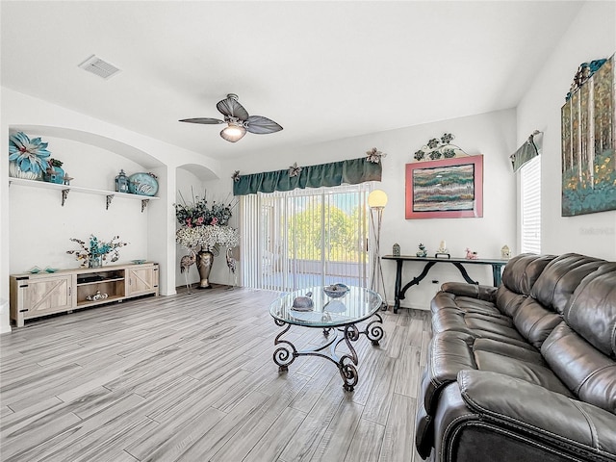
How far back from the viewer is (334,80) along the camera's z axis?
2.80m

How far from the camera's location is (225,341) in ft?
9.16

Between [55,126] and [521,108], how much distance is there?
578 cm

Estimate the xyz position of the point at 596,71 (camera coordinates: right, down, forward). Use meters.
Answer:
(1.79, -0.99, 1.66)

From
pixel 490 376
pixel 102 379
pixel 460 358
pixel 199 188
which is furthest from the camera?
pixel 199 188

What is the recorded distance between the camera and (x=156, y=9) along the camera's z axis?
1.89 meters

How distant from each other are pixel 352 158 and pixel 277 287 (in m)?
2.77

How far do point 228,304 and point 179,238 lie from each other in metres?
1.72

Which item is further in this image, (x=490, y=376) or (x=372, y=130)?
(x=372, y=130)

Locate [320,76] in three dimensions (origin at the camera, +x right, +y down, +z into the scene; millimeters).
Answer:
(133, -1578, 2732)

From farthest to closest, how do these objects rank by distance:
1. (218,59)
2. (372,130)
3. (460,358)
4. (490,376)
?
1. (372,130)
2. (218,59)
3. (460,358)
4. (490,376)

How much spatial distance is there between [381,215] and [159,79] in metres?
3.34

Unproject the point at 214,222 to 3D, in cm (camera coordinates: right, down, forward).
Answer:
(-185, -16, 527)

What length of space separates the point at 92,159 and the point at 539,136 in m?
5.96

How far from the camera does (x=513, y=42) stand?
2240 mm

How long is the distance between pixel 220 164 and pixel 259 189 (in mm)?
1262

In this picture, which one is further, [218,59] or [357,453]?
[218,59]

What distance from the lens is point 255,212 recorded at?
549 cm

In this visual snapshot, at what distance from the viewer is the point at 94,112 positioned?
3553 millimetres

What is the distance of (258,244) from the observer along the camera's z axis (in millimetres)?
5441

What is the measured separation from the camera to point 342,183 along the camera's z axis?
4.44 m

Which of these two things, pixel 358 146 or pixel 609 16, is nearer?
pixel 609 16

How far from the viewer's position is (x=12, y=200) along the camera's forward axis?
3520mm
